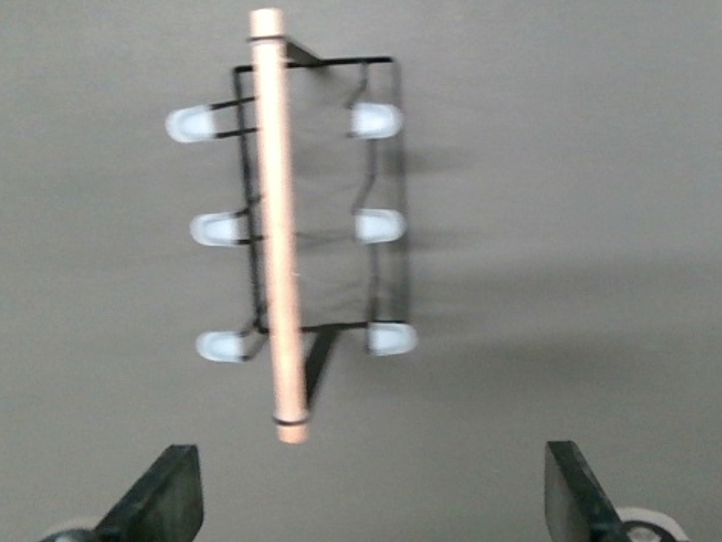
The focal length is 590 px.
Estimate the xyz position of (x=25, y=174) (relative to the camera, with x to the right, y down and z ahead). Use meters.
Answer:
(-0.281, -0.081, 0.518)

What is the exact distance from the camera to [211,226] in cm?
36.1

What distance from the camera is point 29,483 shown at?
58.5cm

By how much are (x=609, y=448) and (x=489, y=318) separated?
17.4 centimetres

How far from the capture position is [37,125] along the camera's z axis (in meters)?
0.51

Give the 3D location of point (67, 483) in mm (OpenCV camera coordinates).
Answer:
(-275, 200, 583)

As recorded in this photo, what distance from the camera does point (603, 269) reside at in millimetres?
502

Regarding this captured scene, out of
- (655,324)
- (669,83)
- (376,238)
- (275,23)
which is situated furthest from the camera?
(655,324)

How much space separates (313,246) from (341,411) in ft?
0.51

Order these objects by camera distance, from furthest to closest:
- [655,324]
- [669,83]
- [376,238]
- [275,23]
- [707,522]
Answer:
[707,522] → [655,324] → [669,83] → [376,238] → [275,23]

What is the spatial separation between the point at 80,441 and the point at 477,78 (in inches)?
19.06

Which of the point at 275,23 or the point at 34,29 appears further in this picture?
the point at 34,29

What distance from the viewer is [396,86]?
1.574 feet

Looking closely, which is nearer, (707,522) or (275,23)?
(275,23)

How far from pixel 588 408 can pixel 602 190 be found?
201mm

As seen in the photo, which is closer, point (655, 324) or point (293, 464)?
point (655, 324)

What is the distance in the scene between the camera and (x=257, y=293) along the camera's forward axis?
0.53m

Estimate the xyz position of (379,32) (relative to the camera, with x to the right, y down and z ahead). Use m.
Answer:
(0.015, -0.192, 0.471)

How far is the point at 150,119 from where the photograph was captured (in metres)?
0.50

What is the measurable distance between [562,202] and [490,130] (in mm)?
87

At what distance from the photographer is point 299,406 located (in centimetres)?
36.2

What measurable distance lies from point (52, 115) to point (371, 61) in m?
0.27

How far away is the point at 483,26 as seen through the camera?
46.4 centimetres
